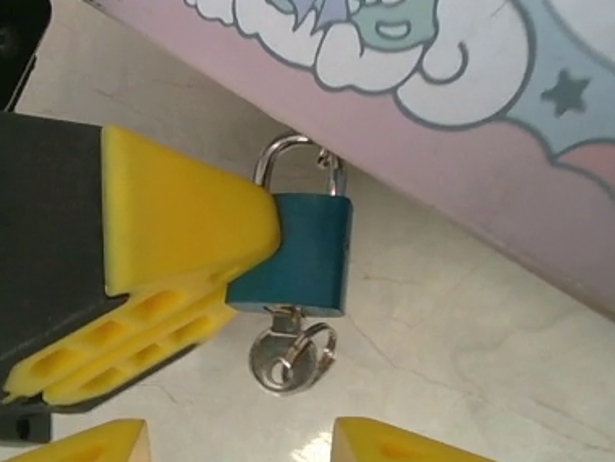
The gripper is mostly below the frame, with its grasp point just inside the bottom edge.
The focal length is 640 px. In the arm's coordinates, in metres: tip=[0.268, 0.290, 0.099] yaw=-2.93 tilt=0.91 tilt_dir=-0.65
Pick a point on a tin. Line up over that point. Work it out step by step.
Tin: pixel (496, 65)
Going straight down, the gripper lands at: (471, 396)
Offset right in the picture ≈ 0.036 m
Offset up in the picture ≈ 0.055 m
Picture right, in the arm's axes = (cos(yaw), sin(yaw)) = (cos(-2.93), sin(-2.93)) = (-0.978, -0.210)
Picture up, in the arm's axes = (-sin(yaw), cos(yaw)) = (0.210, -0.978)
Move = offset right × picture right + offset up × picture up = 0.036 × (-0.978, -0.210) + 0.055 × (0.210, -0.978) = (-0.024, -0.061) m
New position = tip + move = (0.268, 0.290) + (-0.024, -0.061) = (0.244, 0.229) m
Length of the move = √((-0.024)² + (-0.061)²) = 0.066 m
Lined up to begin with (within 0.02 m)? 0.066 ≥ 0.02, so no
